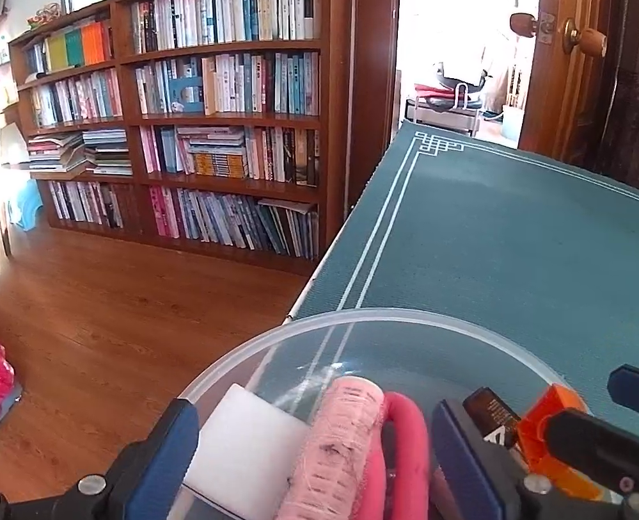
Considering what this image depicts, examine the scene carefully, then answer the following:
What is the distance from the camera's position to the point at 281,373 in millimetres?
204

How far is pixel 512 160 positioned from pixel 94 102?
5.235 ft

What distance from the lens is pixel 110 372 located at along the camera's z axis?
1053mm

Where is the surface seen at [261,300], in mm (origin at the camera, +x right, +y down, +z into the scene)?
(-199, 137, 1343)

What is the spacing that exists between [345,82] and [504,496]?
1.273 meters

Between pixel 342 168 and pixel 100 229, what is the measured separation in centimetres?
123.2

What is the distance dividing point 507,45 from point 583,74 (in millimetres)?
2704

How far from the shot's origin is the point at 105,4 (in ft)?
3.507

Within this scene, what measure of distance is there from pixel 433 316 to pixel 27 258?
2054 millimetres

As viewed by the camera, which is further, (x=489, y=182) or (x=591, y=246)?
(x=489, y=182)

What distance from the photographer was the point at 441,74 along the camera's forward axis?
2.590 meters

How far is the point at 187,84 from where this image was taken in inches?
48.92

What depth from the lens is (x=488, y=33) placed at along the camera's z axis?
2676 mm

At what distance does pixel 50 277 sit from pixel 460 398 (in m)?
1.790

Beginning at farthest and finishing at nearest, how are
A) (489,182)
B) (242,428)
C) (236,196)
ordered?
1. (236,196)
2. (489,182)
3. (242,428)

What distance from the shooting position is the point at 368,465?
151 millimetres

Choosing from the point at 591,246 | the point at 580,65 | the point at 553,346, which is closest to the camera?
the point at 553,346

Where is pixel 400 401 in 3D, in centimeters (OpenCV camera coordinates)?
(4.1, 6.9, 18.2)

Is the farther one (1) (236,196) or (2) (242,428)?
(1) (236,196)

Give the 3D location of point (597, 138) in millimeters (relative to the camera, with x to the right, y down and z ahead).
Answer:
(787, -369, 881)

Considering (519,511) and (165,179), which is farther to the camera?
(165,179)

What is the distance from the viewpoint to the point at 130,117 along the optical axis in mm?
1329

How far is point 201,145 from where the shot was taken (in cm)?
135.9
